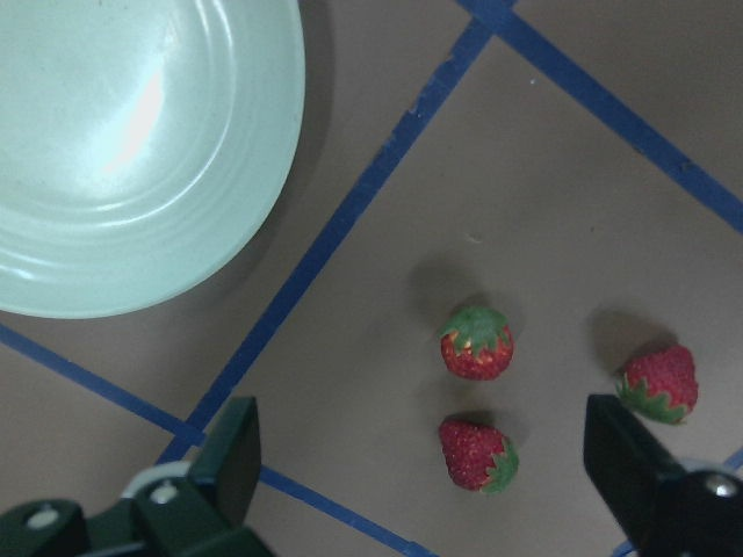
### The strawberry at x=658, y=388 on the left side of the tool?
no

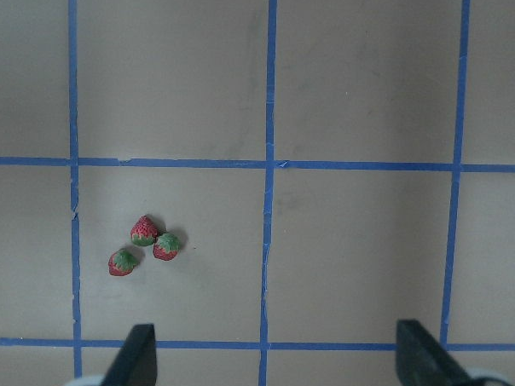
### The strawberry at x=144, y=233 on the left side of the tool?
yes

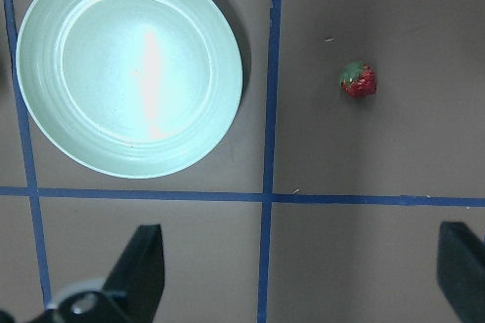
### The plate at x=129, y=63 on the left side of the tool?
yes

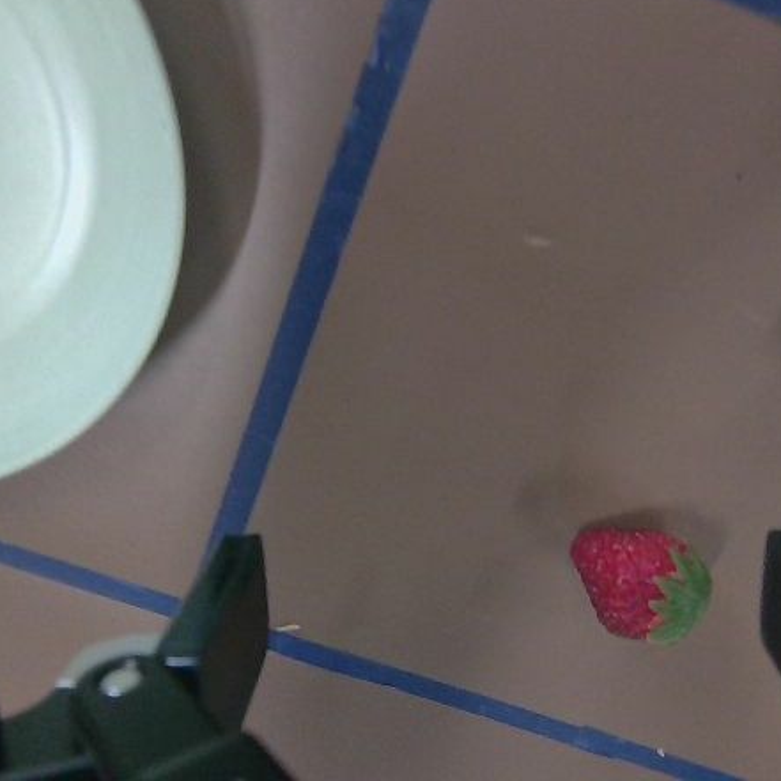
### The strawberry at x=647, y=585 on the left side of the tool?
no

